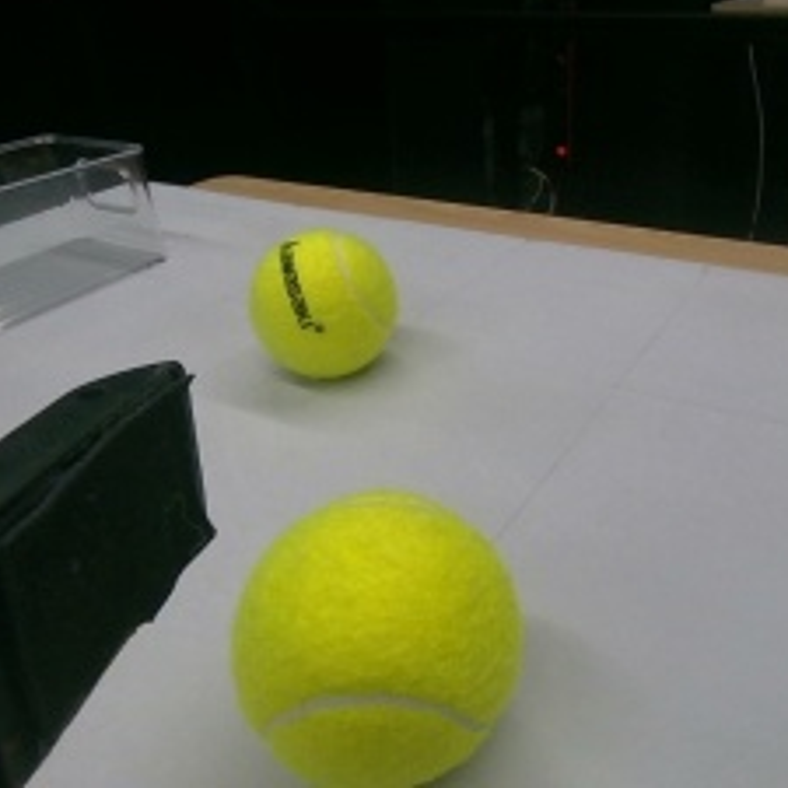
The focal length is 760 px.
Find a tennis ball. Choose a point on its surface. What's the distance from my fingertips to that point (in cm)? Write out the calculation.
Where the fingertips would meet: pixel (570, 412), depth ≈ 11.2 cm
Tennis ball: pixel (379, 614), depth ≈ 14.9 cm
Ahead = object depth − fingertip depth = 14.9 − 11.2 = 3.7 cm
Right of the fingertips ≈ -3.4 cm
Down from the fingertips ≈ 4.2 cm
Distance = √(ahead² + right² + down²) = √(3.7² + (-3.4)² + 4.2²) = 6.5 cm
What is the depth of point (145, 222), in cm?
47.2
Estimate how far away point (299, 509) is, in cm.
27.0
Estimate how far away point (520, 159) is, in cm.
187.2
